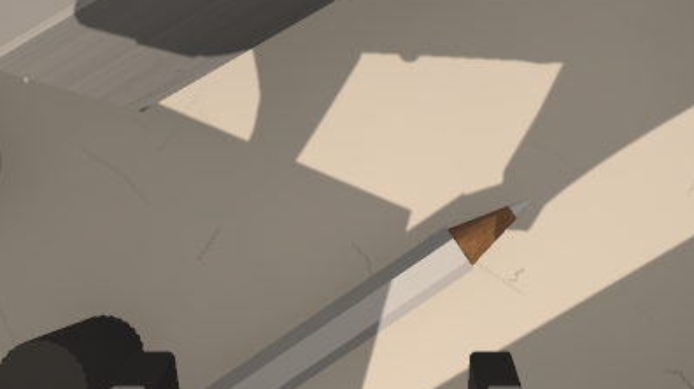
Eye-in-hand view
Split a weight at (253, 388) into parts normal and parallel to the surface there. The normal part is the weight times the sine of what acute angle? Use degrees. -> Approx. 89 deg
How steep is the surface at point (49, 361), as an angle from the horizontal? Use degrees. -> Approx. 0 deg
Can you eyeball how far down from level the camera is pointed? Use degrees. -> Approx. 83 deg
